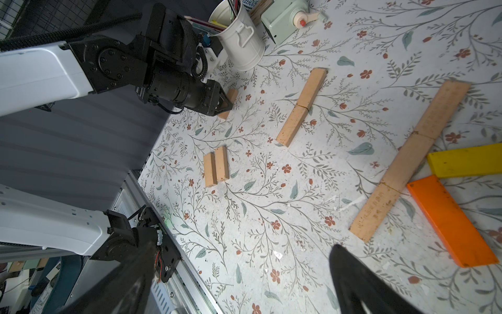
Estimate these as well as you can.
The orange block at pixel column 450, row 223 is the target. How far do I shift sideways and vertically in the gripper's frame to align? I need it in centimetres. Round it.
23 centimetres right, 6 centimetres down
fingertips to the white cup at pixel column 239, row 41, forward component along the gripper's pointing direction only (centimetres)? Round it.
about 37 centimetres
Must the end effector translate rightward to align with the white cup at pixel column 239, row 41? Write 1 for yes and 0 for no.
0
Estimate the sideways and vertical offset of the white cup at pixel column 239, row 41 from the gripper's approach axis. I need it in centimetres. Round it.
1 centimetre left, 12 centimetres up
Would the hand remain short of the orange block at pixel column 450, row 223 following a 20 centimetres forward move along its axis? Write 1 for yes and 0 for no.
0
